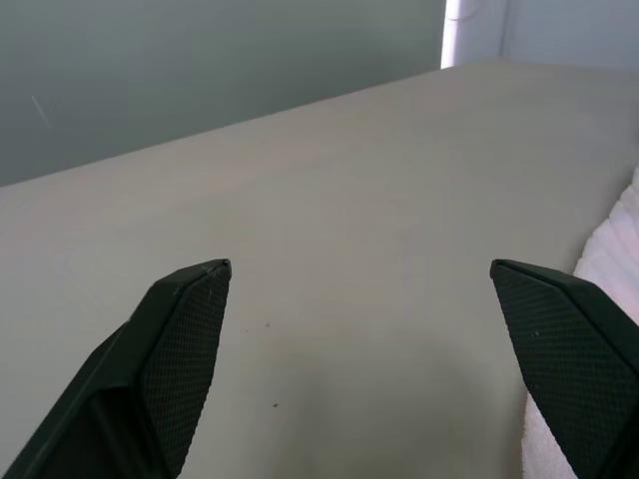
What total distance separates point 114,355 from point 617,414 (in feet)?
0.26

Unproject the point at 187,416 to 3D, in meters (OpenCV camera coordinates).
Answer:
(-0.024, 0.033, 0.073)

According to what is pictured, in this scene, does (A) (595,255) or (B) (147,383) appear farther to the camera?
(A) (595,255)

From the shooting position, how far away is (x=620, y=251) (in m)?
0.23

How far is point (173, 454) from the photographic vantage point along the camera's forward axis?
6.7 cm

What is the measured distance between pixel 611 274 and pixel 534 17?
2.820 feet

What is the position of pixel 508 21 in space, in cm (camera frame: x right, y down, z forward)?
(42.5, -49.0, 86.8)

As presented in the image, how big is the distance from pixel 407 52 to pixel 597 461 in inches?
36.17

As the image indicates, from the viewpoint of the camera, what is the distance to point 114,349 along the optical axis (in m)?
0.06

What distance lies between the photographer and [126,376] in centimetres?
5.7

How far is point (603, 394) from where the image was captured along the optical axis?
0.208 feet

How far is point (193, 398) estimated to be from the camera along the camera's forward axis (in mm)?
76

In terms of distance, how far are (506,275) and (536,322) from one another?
0.048ft

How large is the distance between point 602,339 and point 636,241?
0.741 ft

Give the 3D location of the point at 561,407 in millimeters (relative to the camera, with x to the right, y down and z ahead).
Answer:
(47, 32, 74)

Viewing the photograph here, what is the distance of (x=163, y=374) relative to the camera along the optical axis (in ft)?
0.21

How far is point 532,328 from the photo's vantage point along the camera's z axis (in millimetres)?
85

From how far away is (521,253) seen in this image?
0.860 ft

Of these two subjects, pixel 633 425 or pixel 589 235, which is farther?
pixel 589 235

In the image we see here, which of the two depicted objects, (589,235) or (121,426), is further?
(589,235)

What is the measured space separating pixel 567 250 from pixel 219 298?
254 mm
